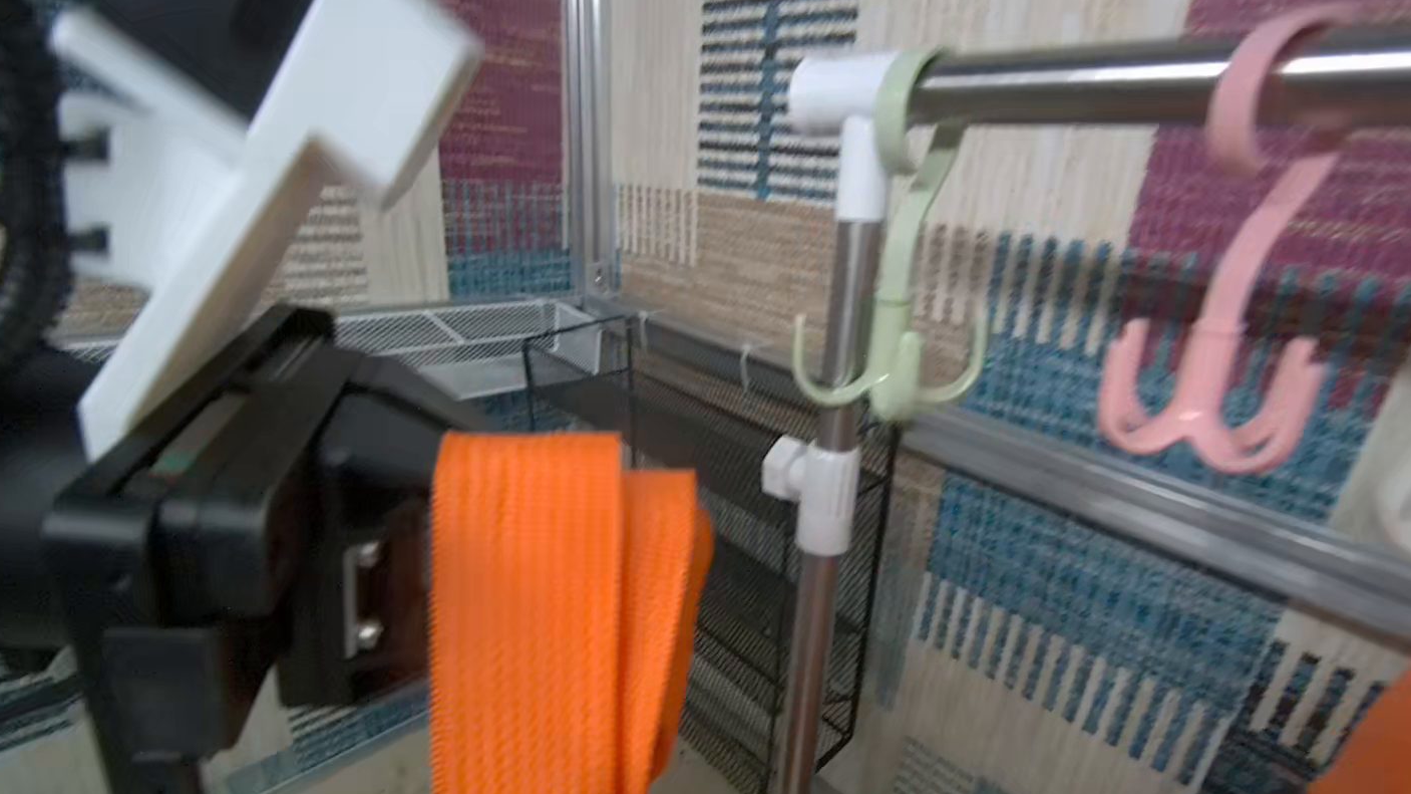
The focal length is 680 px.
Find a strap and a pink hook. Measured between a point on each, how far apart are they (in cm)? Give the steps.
Strap: at (560, 637), depth ≈ 13.2 cm
Pink hook: at (1214, 332), depth ≈ 20.5 cm
Difference in the image plane ≈ 19.8 cm
Depth difference = 20.5 - 13.2 = 7.3 cm
Straight-line distance = sqrt(difference in the image plane^2 + depth difference^2) = sqrt(19.8^2 + 7.3^2) = 21.1 cm
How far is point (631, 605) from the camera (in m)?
0.139
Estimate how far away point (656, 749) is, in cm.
14.4
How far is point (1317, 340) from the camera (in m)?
0.345
